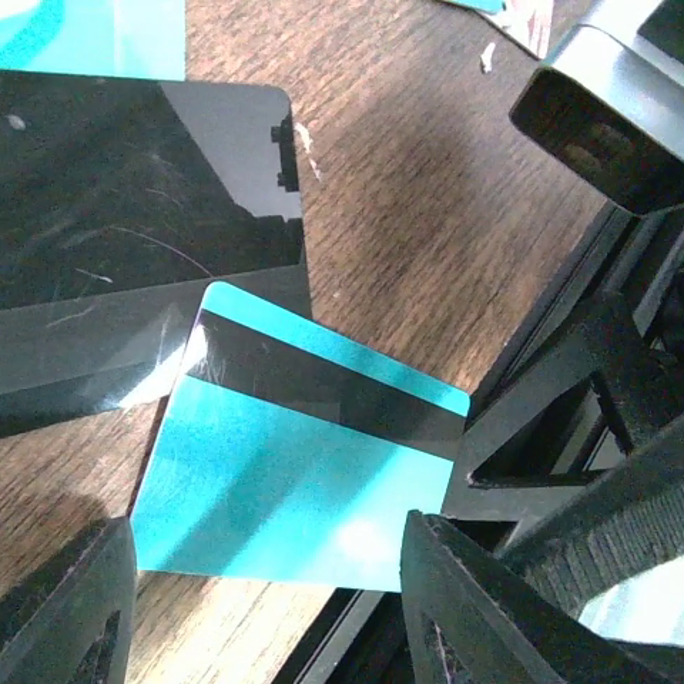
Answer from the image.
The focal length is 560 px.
A grasp on the card near (302, 442) requires a jaw opening of about 54 mm.
The camera sees the card near (302, 442) at a depth of 120 mm.
